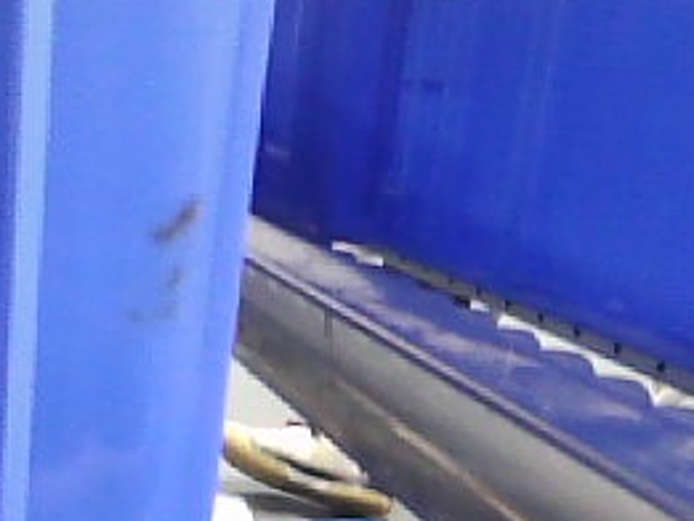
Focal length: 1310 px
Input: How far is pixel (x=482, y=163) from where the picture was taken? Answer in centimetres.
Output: The depth is 54.7 centimetres.
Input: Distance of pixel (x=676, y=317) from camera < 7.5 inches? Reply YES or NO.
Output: NO
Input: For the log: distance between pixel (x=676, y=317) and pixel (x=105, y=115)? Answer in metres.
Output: Straight line: 0.300 metres.
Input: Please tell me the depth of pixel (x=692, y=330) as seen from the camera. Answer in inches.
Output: I'd say 16.5 inches.
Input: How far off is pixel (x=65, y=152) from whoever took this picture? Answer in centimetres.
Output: 15.9 centimetres.
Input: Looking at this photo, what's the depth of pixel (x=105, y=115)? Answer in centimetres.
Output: Looks like 15.9 centimetres.
